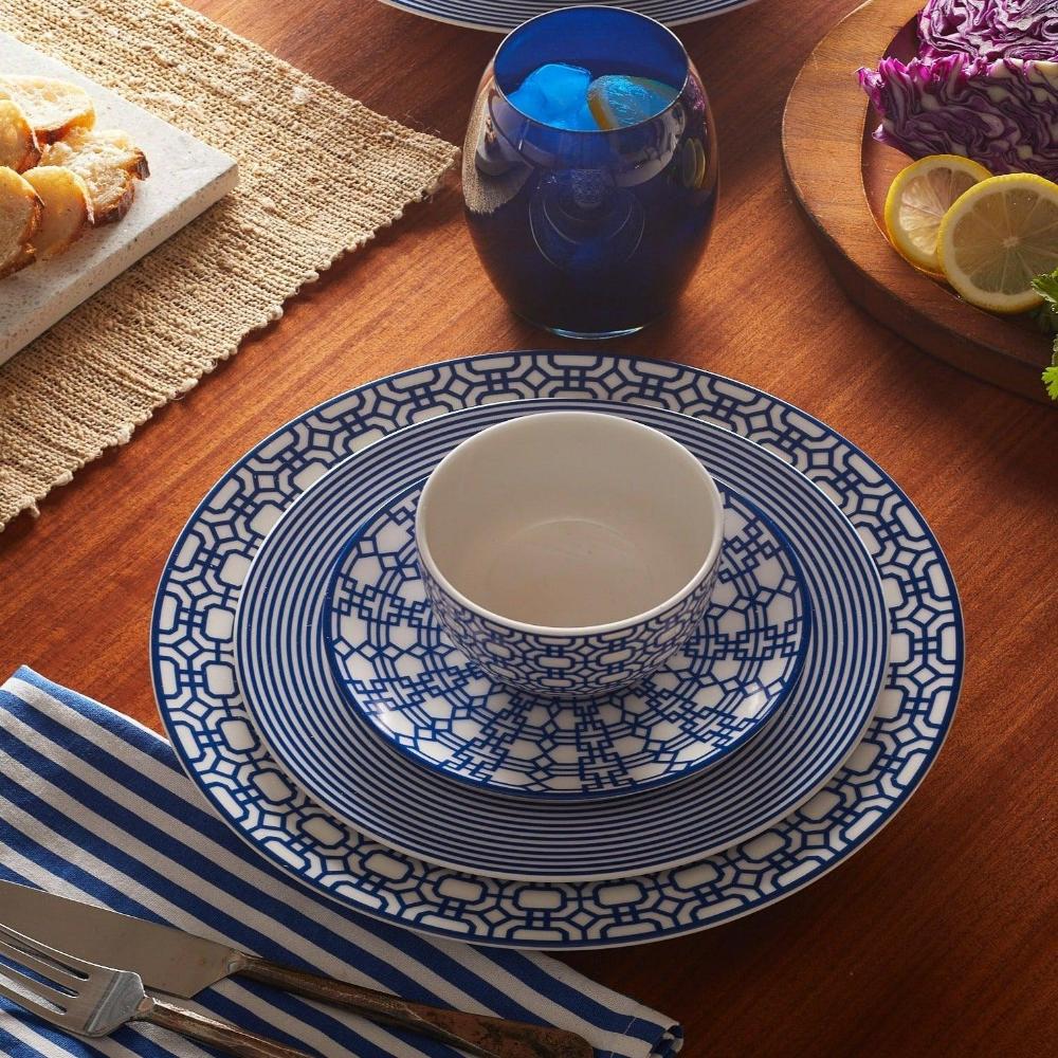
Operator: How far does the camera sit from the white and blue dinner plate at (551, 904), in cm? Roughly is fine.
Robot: approx. 61 cm
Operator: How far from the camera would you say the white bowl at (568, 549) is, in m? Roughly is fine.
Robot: approx. 0.70 m
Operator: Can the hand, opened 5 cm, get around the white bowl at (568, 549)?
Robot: no
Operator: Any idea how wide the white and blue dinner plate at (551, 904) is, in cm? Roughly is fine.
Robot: approx. 26 cm
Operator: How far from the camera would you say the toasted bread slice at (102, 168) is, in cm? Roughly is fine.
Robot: approx. 86 cm
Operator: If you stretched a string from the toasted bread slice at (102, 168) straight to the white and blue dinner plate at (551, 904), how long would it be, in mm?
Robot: approx. 412 mm
